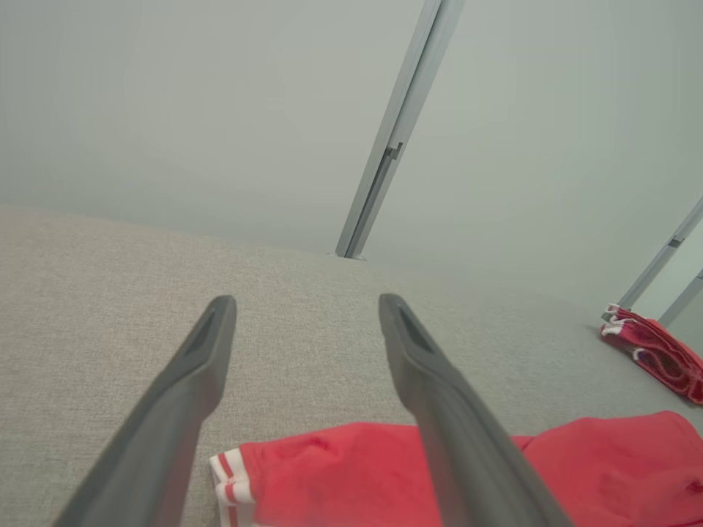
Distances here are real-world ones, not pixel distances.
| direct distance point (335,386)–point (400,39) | 62.1 cm. |
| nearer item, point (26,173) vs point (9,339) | Point (9,339). |
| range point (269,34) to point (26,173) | 46.9 cm. |
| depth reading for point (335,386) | 26.6 cm. |
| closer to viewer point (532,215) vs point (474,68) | Point (474,68). |
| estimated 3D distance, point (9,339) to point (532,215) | 100.2 cm. |
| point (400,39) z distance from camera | 63.9 cm. |
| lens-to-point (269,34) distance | 56.5 cm. |
